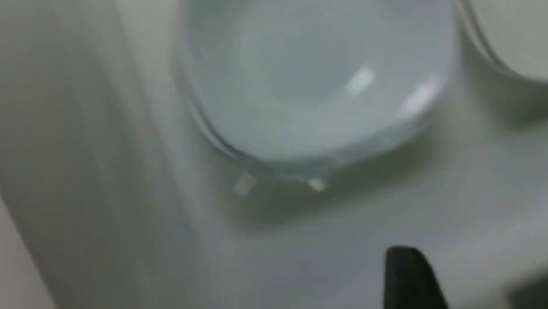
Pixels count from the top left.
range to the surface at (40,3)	27.5 centimetres
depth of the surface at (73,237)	27.2 centimetres
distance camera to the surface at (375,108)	26.3 centimetres
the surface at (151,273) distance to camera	27.6 centimetres
